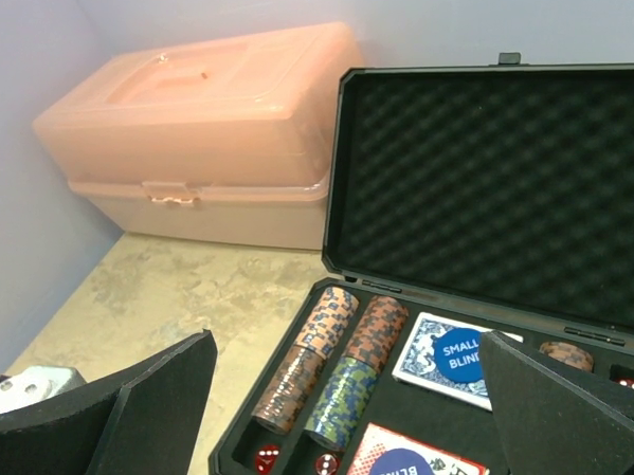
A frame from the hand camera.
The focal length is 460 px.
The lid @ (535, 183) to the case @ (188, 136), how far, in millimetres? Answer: 358
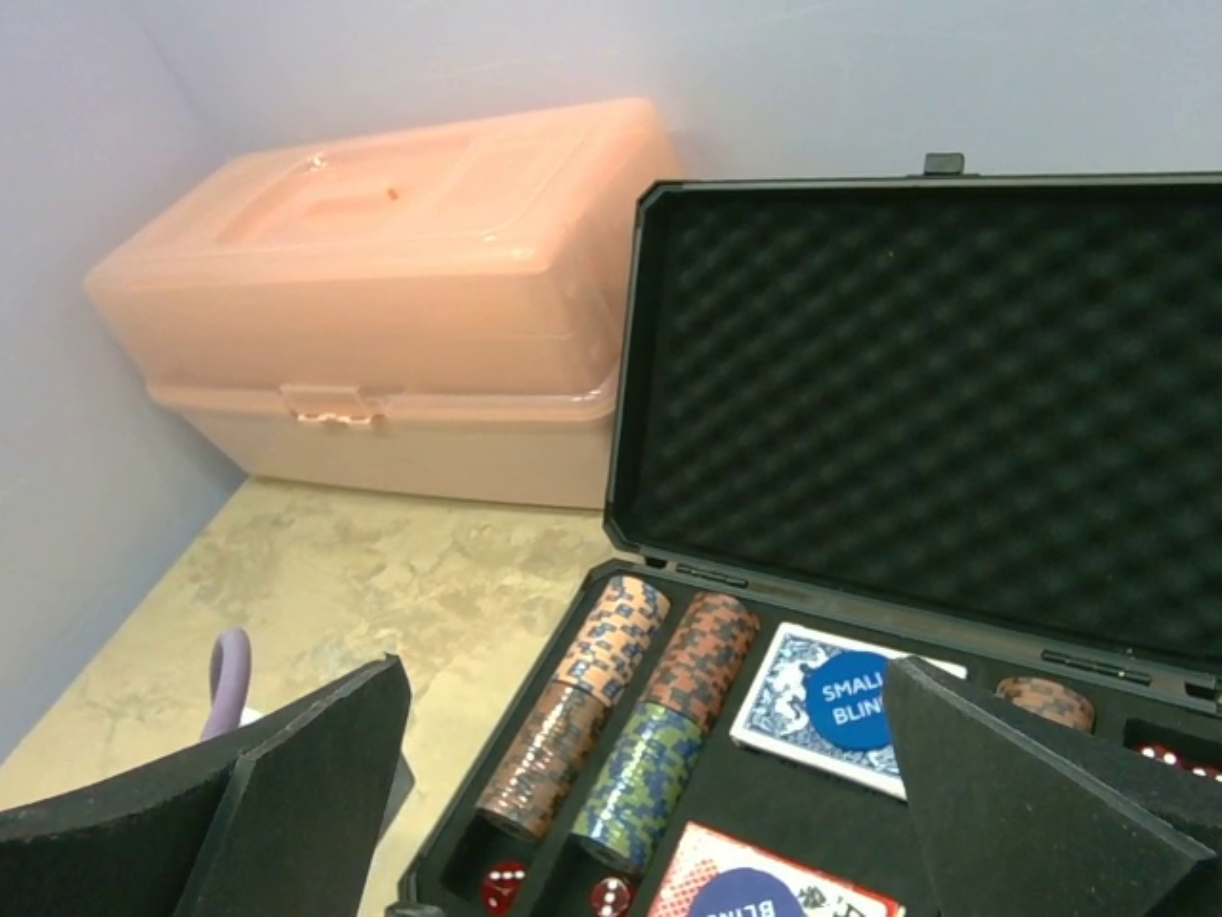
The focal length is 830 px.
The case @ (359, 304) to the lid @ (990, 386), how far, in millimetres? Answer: 361
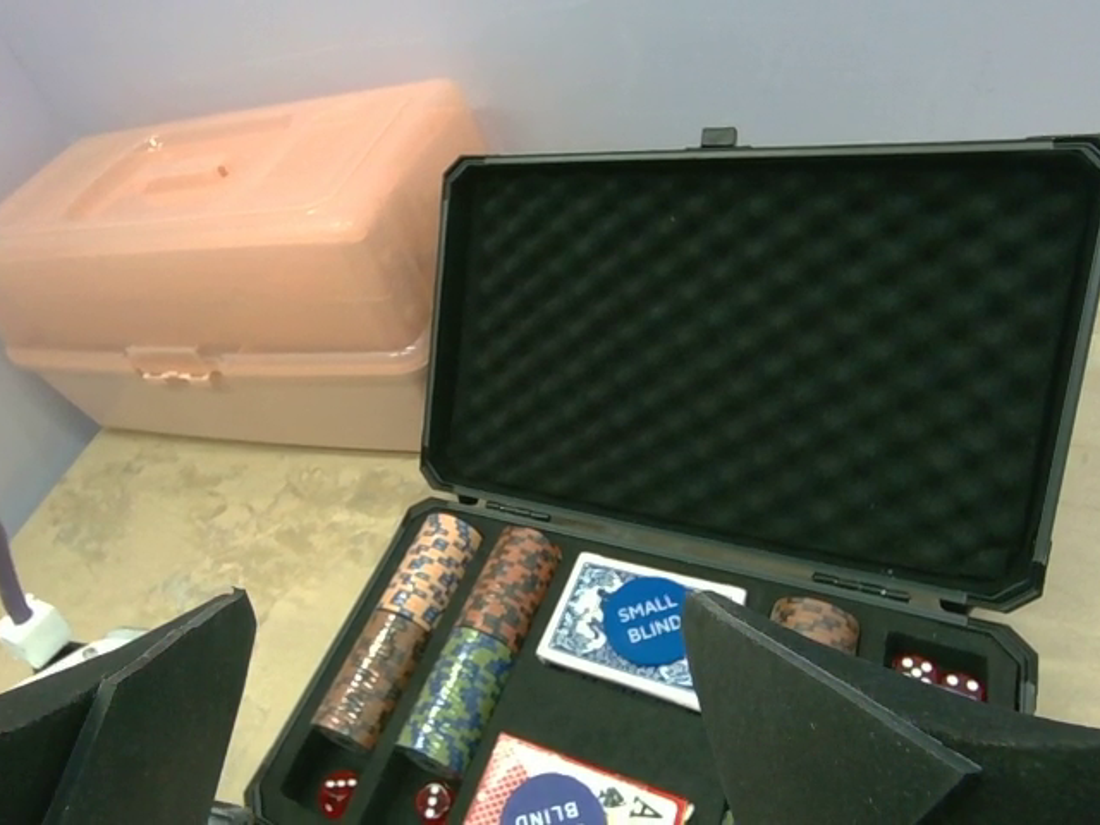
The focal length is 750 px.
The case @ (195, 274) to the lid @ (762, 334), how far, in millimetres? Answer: 361
